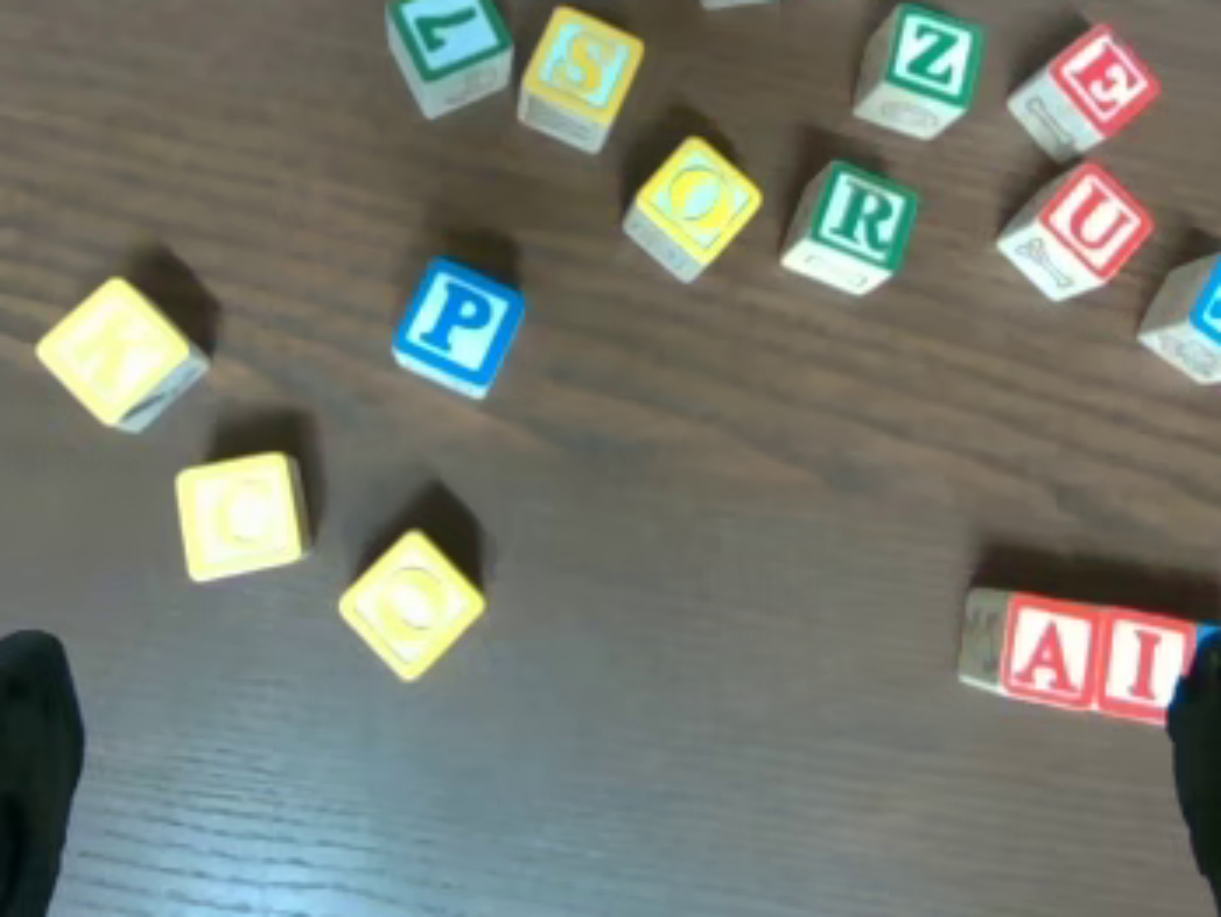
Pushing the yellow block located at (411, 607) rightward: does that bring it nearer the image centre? yes
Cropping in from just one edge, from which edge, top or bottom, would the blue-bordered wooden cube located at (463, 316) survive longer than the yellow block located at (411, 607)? bottom
